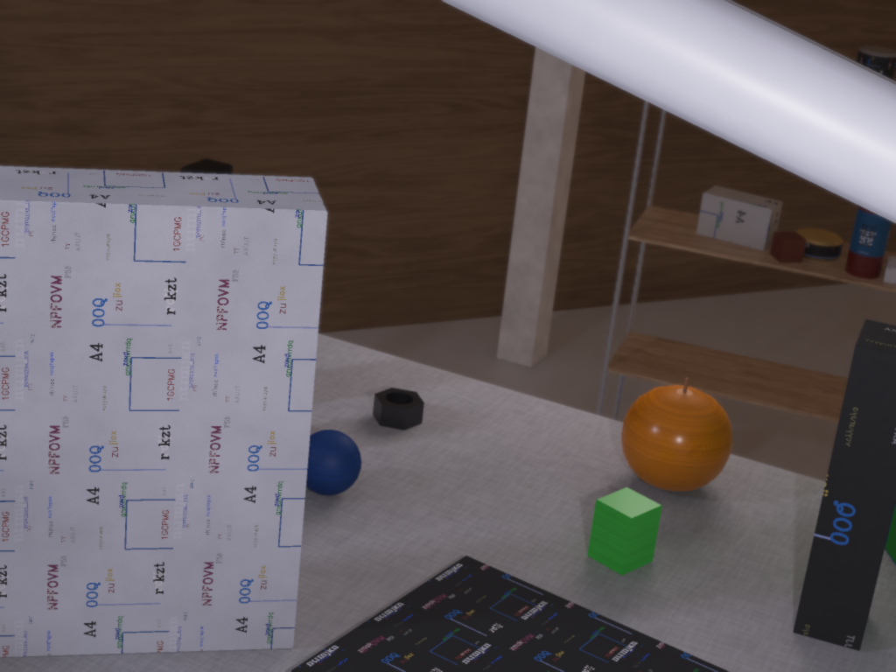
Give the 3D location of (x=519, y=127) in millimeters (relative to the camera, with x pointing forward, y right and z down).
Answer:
(3664, 162, -474)

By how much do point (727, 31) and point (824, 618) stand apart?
0.508 m

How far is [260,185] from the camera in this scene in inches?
32.16

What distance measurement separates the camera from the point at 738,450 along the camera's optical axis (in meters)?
3.296

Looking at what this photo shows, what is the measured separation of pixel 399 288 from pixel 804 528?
8.657 ft

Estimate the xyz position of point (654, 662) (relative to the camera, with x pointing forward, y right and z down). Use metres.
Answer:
(0.896, 0.115, 0.181)

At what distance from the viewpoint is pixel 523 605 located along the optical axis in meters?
0.937

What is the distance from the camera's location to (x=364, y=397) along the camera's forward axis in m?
1.200

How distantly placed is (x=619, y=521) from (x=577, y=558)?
42 mm

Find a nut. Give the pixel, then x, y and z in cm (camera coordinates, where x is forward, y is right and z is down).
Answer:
[398, 409], at (115.0, -3.5, 5.2)

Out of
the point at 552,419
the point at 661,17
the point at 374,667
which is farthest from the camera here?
the point at 552,419

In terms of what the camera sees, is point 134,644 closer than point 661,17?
No

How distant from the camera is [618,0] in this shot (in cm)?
53.1

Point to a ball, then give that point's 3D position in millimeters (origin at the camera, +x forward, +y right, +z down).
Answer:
[332, 462], at (1030, -74, 81)

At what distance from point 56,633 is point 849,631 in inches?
17.76

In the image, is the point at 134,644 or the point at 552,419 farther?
the point at 552,419

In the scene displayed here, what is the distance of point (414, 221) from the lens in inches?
143.10

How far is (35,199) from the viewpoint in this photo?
0.763 m

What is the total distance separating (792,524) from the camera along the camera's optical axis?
1.084 meters
